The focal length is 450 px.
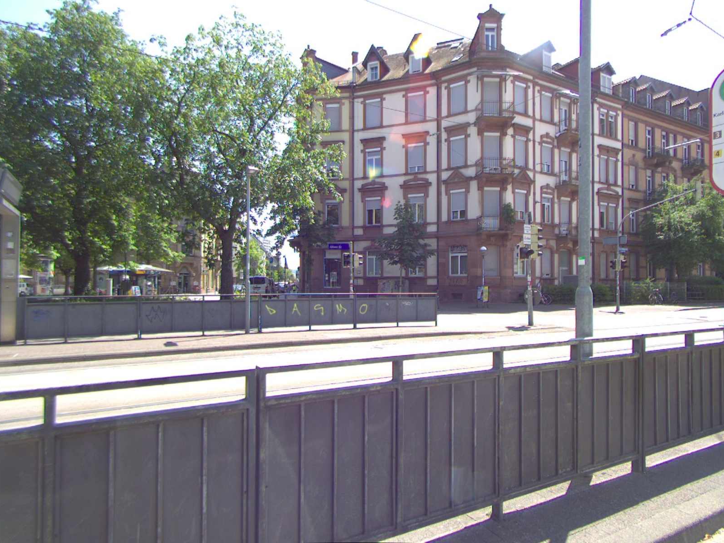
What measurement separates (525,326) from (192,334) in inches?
383

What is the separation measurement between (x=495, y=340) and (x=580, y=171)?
822 centimetres

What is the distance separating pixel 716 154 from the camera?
16.1 feet

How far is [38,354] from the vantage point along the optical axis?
788 centimetres

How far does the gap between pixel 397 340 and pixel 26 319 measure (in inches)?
317

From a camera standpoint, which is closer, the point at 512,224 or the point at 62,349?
the point at 62,349

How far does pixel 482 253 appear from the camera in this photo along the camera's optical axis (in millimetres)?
30397

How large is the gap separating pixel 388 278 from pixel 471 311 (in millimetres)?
12043

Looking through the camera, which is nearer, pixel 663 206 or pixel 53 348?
pixel 53 348

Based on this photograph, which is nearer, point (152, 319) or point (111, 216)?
point (152, 319)

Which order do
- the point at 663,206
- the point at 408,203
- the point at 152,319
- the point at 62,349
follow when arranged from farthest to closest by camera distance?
the point at 663,206 → the point at 408,203 → the point at 152,319 → the point at 62,349

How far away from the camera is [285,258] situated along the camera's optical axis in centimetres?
2998

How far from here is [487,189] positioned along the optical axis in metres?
30.4

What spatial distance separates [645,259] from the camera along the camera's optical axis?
3951 cm

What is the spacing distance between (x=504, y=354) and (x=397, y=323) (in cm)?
481

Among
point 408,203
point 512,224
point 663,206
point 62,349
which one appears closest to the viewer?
point 62,349

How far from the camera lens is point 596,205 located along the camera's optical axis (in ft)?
116

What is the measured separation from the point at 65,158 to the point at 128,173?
7.43ft

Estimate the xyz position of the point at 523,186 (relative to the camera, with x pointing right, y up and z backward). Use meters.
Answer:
(11.33, 5.73, -31.24)

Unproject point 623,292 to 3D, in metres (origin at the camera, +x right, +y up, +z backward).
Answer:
(17.97, -1.38, -30.60)

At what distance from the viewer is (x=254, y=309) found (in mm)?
11676

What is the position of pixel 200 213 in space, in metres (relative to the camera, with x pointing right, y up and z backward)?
(-7.36, 2.53, -20.38)

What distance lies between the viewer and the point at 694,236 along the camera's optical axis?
3182 centimetres
